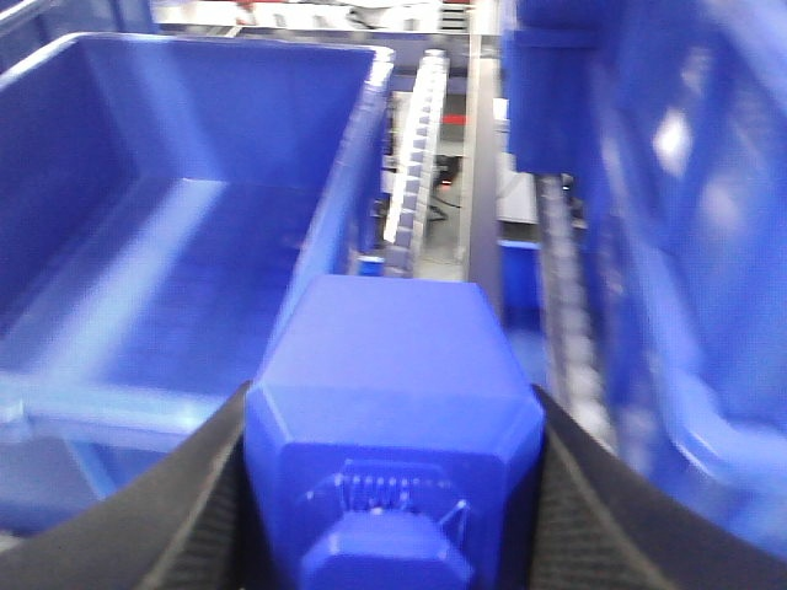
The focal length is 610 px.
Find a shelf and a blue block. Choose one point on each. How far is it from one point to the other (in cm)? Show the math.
Shelf: pixel (416, 149), depth ≈ 80.3 cm
Blue block: pixel (394, 418), depth ≈ 8.6 cm
Gap in the image plane ≈ 19.1 cm
Depth gap = 80.3 - 8.6 = 71.7 cm
Straight-line distance = sqrt(gap in the image plane^2 + depth gap^2) = sqrt(19.1^2 + 71.7^2) = 74.2 cm
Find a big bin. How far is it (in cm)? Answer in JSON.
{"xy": [186, 246], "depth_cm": 62.7}
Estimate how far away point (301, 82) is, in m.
0.634
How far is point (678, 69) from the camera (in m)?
0.385
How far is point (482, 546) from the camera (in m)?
0.088
